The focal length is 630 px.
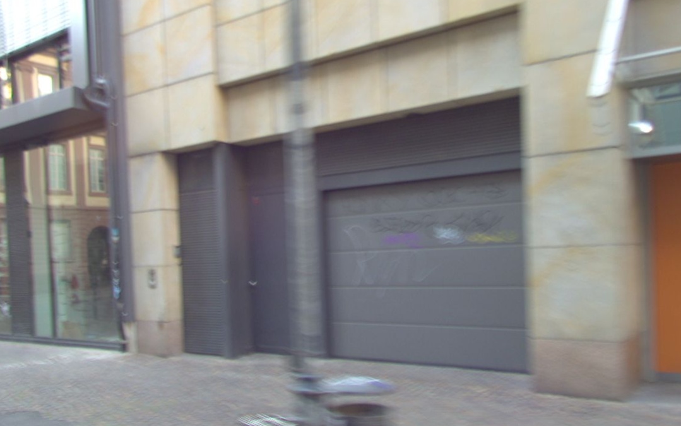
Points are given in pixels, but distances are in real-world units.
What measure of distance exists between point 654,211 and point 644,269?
0.61 metres

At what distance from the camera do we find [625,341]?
19.5ft

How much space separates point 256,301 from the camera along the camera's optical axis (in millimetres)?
9323

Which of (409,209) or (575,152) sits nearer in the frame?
(575,152)

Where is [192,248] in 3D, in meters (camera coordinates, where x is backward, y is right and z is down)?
(-9.67, -2.31, 0.55)

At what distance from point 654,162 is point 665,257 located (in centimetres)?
97

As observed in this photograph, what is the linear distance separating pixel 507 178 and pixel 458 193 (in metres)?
0.66

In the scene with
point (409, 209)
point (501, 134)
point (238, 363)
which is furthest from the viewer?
point (238, 363)

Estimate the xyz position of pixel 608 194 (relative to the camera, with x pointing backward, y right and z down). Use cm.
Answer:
(-606, 250, -16)

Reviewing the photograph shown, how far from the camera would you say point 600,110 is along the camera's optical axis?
5226 millimetres

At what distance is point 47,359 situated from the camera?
992 cm

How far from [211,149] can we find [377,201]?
2.75 m

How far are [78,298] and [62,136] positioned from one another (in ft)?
9.79

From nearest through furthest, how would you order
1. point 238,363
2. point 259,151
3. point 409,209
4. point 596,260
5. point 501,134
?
point 596,260 < point 501,134 < point 409,209 < point 238,363 < point 259,151

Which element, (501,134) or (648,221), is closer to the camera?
(648,221)

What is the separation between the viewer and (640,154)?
637 cm

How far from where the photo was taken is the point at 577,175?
6.22 m

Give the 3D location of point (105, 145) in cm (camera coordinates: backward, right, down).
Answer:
(-1100, -413, -115)

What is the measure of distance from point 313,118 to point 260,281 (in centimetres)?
661

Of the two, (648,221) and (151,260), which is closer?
(648,221)

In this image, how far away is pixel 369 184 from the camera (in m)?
8.31

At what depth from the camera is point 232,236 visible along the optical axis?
919 cm

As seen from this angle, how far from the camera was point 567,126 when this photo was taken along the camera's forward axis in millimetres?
6284
